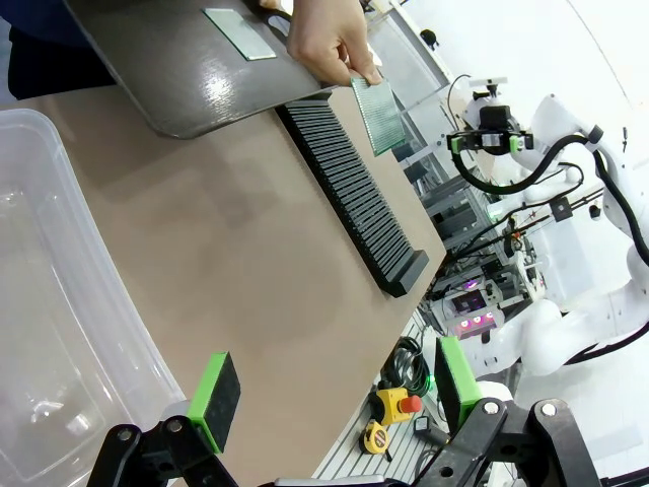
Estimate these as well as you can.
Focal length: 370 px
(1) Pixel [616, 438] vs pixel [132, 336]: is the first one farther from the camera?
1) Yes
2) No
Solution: 1) Yes
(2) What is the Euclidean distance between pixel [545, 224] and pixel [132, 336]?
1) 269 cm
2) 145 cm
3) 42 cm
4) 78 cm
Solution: 1) 269 cm
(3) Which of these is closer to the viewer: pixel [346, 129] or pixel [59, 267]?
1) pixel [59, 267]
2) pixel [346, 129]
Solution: 1) pixel [59, 267]
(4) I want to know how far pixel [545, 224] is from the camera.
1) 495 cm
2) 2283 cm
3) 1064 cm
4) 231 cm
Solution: 4) 231 cm
